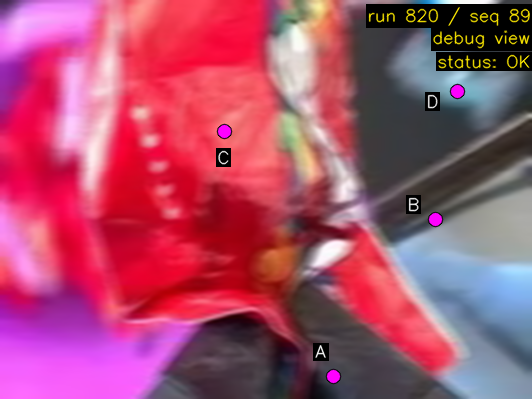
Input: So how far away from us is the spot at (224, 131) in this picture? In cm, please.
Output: Looks like 9.9 cm.
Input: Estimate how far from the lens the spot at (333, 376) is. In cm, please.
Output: It's roughly 7.6 cm from the lens.
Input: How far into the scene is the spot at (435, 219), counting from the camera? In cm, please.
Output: Close to 43.8 cm.
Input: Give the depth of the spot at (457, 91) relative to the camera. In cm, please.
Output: It's roughly 40.3 cm from the lens.
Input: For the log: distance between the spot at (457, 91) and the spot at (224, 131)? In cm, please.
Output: Estimated: 32.4 cm.
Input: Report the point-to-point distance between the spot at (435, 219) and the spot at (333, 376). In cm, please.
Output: I get 37.2 cm.
